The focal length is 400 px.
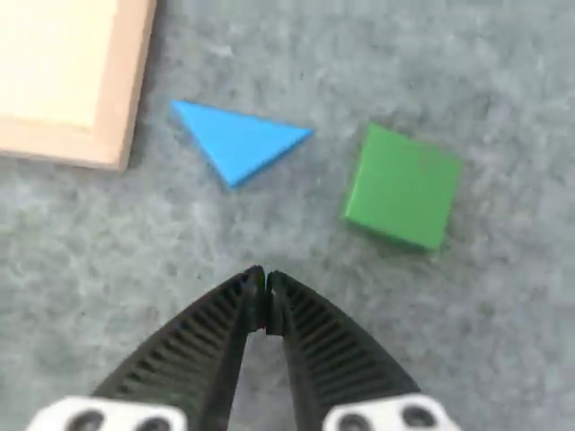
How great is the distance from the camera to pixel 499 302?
151 mm

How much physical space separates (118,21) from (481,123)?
0.446 ft

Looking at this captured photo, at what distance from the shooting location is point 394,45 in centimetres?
15.7

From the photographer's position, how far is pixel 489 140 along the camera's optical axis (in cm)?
15.9

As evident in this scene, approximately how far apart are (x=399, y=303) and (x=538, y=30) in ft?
0.43

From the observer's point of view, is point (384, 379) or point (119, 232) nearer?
point (384, 379)

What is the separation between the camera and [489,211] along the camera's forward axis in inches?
6.13

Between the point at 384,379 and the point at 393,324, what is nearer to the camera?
the point at 384,379

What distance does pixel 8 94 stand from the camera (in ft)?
0.42

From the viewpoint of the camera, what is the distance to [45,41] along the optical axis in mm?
133

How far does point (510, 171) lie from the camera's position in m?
0.16

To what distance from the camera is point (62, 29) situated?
134 mm

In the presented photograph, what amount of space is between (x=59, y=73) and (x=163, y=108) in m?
0.03

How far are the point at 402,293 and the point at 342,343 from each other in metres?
0.06

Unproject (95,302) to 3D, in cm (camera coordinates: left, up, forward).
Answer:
(6.3, -2.7, 12.8)

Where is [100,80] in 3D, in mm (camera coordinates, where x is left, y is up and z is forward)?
(65, 45, 134)

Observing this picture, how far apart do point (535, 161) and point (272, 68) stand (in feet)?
0.36

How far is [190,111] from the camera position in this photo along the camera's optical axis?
5.20 inches

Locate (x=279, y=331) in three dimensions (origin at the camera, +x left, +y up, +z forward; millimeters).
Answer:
(5, -33, 116)

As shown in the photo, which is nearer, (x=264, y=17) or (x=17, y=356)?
(x=17, y=356)

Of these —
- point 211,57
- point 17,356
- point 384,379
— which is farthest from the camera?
point 211,57

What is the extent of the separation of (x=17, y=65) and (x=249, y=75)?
7.5 cm

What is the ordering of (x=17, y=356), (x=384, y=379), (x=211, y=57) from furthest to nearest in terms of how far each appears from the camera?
1. (x=211, y=57)
2. (x=17, y=356)
3. (x=384, y=379)
